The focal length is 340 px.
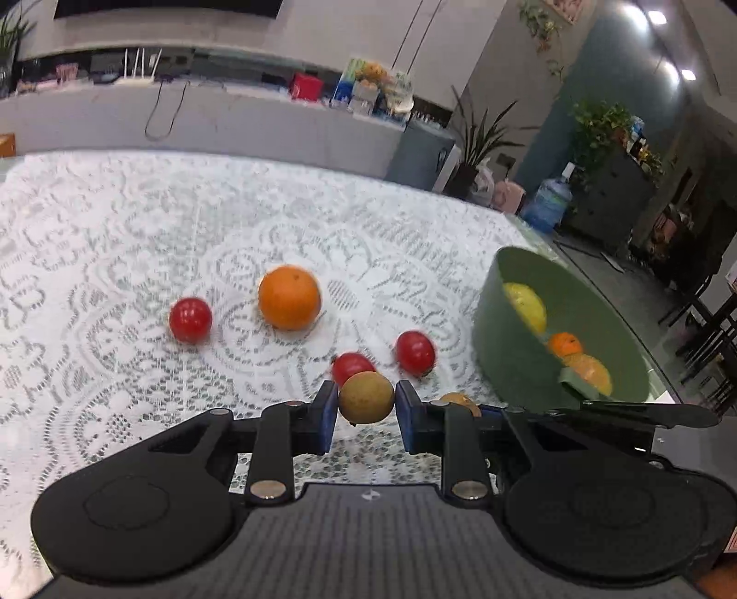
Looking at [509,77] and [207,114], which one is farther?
[509,77]

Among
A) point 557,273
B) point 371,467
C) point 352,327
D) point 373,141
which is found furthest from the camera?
point 373,141

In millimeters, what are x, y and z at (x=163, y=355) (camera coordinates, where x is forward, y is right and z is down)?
(195, -135, 31)

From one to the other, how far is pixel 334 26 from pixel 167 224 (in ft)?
5.63

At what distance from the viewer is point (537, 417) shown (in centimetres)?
9.1

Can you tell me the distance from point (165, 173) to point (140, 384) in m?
0.31

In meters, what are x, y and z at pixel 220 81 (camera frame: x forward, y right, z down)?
(1.321, -0.743, -1.122)

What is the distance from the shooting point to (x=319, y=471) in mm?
181

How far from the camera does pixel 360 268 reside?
0.35 meters

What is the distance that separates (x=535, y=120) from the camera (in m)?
2.04

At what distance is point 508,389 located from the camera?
0.821 feet

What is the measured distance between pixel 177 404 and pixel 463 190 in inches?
85.44

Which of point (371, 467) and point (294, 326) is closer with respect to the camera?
point (371, 467)

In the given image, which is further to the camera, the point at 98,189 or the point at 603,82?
the point at 603,82

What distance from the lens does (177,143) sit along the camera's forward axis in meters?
1.30

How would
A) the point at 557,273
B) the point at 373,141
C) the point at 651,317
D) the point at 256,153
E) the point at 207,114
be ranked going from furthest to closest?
the point at 651,317 → the point at 373,141 → the point at 256,153 → the point at 207,114 → the point at 557,273

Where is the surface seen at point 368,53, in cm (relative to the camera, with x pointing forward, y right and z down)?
(149.6, -0.7, -138.1)

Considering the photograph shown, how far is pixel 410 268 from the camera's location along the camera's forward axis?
1.246 ft

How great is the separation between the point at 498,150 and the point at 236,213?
7.741 feet

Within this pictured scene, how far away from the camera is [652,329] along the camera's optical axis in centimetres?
200.4

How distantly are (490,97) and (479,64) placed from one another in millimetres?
250

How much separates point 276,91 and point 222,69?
336 mm

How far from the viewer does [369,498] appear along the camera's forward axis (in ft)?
0.19
